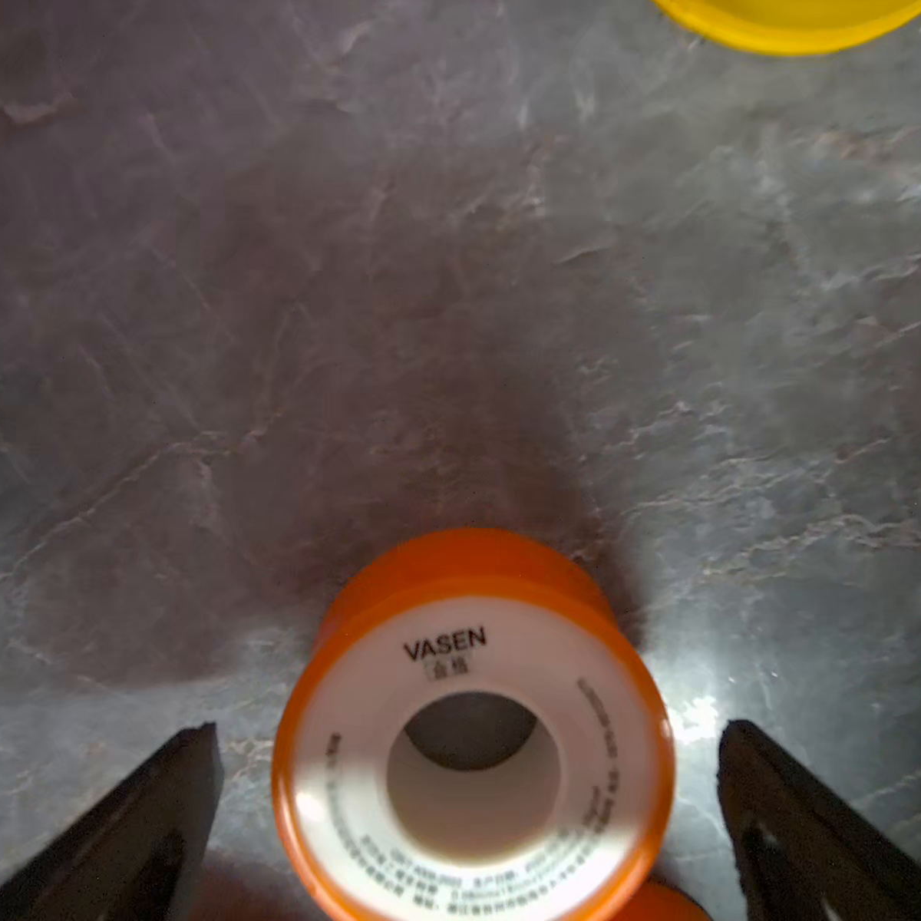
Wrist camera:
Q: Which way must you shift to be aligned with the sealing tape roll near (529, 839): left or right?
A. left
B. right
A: B
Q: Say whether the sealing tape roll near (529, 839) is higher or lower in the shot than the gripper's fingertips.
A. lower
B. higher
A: A
